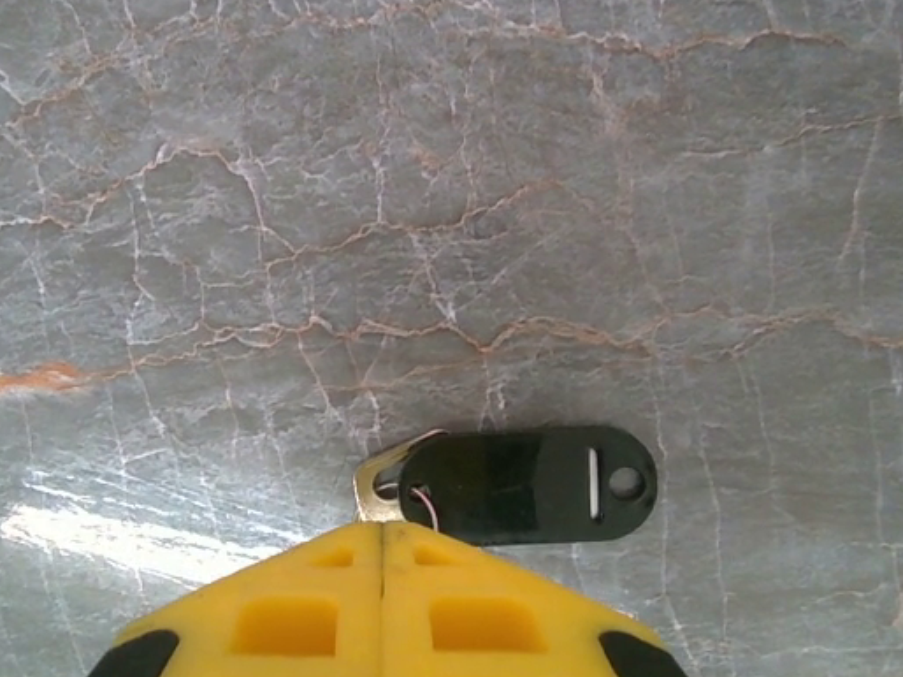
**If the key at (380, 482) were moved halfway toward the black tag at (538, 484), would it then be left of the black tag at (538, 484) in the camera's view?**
Yes

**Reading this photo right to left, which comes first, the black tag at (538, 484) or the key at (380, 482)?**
The black tag

